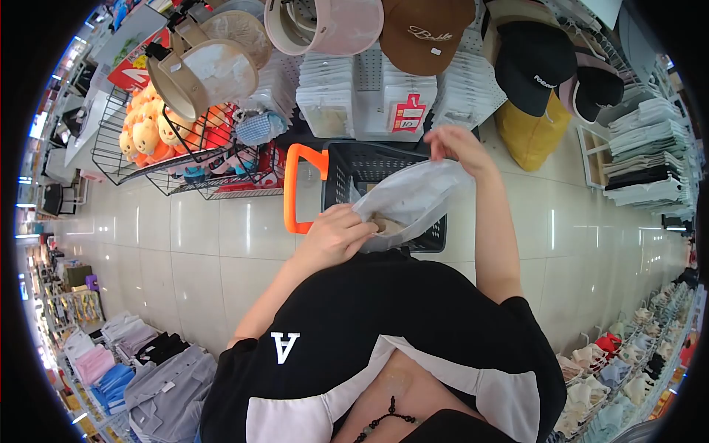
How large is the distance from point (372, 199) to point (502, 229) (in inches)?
9.32

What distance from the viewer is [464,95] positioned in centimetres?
52.1

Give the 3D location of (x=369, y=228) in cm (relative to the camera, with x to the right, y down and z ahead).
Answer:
(0.6, -0.4, 31.5)

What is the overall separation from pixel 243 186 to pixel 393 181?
1.287 meters

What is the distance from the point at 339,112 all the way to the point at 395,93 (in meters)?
0.166

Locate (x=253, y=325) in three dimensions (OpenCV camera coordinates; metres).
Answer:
(-0.175, 0.146, 0.305)

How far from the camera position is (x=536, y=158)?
1080 millimetres

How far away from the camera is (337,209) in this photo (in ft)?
1.096

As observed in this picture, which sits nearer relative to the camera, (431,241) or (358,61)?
(358,61)

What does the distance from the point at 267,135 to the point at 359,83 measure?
1.548 ft

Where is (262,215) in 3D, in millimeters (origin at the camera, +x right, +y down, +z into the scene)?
(-651, -108, 1339)

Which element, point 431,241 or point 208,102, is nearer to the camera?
point 208,102

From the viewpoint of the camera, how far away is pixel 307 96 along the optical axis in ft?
1.688

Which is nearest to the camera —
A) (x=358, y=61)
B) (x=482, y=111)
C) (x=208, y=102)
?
(x=208, y=102)

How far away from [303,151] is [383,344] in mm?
504

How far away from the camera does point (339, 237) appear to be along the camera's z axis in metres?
0.298

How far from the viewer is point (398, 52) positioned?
383 mm

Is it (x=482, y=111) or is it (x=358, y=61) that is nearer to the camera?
(x=482, y=111)

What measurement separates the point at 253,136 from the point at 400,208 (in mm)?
510

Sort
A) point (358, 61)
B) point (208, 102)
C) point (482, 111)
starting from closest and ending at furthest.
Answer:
point (208, 102) < point (482, 111) < point (358, 61)

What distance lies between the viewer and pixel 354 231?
0.992 ft

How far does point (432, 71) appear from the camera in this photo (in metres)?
0.395

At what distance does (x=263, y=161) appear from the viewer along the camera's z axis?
3.173 ft
